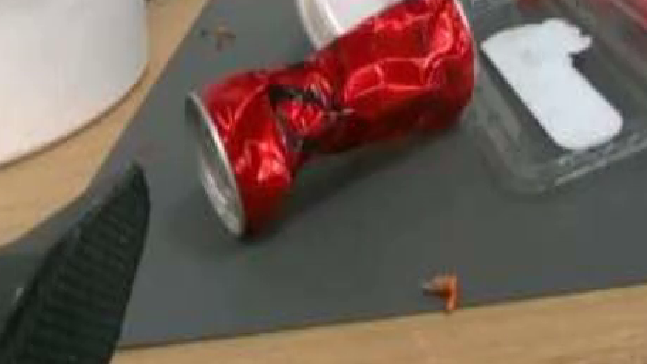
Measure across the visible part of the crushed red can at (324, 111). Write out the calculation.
Actual span ~ 13.6 cm
Opposite edges: (199, 174), (472, 38)
Apparent span = sqrt((472 - 199)**2 + (174 - 38)**2) = 305 px
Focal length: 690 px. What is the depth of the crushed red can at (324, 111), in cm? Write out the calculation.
Depth = focal length * actual span / apparent span = 690 * 13.6 / 305 = 30.8 cm
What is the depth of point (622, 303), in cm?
23.4
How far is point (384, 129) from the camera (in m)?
0.33
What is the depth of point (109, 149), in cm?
40.9
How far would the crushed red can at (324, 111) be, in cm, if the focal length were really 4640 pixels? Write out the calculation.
Depth = focal length * actual span / apparent span = 4640 * 13.6 / 305 = 206.9 cm
